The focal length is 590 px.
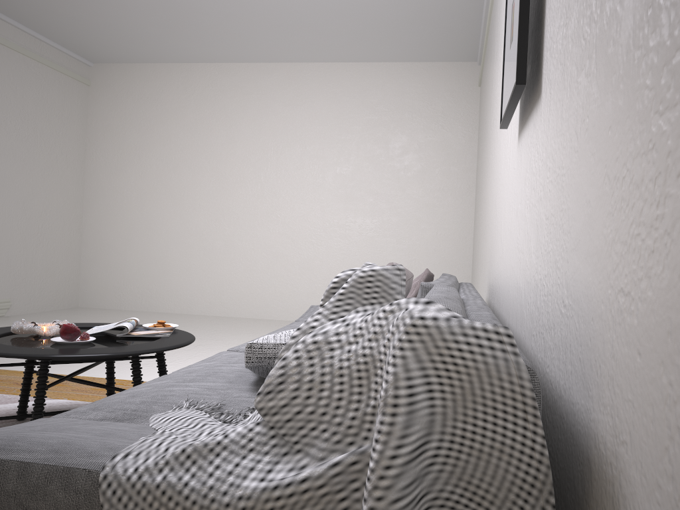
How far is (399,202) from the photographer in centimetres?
712

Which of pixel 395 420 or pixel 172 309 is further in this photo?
pixel 172 309

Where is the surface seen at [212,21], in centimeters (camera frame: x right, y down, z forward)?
(-157, -244, 612)

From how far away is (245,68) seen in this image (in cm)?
743

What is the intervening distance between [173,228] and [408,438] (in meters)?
7.23

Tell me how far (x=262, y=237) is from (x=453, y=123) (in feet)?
8.92

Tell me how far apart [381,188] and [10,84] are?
4.26 metres

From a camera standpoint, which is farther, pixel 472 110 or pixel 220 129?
pixel 220 129

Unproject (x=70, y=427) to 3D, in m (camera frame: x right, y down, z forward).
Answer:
(-0.57, 0.34, 1.15)

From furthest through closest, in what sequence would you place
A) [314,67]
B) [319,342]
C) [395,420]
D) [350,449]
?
[314,67]
[319,342]
[350,449]
[395,420]

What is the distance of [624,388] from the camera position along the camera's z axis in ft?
2.39

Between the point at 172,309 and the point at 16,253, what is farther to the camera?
the point at 172,309

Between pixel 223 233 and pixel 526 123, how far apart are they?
19.6ft

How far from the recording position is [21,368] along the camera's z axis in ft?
12.9

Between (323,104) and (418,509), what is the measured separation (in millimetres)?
6853

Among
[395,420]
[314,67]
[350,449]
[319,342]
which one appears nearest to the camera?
[395,420]

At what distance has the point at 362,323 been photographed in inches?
38.7

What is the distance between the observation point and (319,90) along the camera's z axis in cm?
728

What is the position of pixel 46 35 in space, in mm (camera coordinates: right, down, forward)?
(-3655, -2534, 6772)

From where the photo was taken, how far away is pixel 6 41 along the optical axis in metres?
6.28

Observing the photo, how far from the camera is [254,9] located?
577 centimetres

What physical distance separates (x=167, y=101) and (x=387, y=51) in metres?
2.94

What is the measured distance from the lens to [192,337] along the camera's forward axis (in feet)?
8.72
